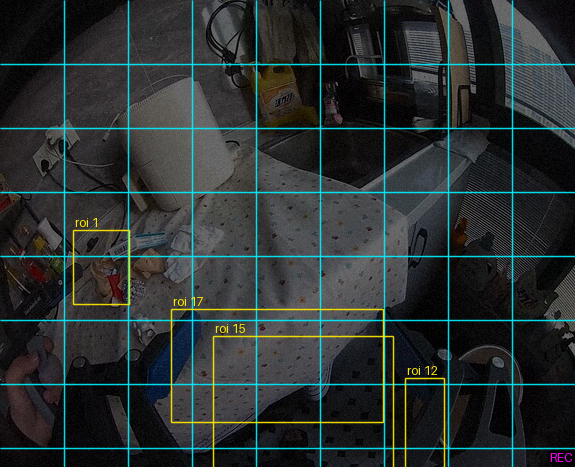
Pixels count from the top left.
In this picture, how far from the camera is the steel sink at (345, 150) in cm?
61.4 cm, roughly.
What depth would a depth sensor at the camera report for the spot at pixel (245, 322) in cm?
22.9 cm from the camera.
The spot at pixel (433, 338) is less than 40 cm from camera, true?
no
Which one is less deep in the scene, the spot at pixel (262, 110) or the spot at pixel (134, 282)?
The spot at pixel (134, 282) is the nearer one.
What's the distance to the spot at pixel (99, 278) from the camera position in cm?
Somewhere near 26.6 cm.
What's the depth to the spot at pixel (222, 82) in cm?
Around 51.6 cm.
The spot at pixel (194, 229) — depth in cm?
Roughly 32.6 cm.
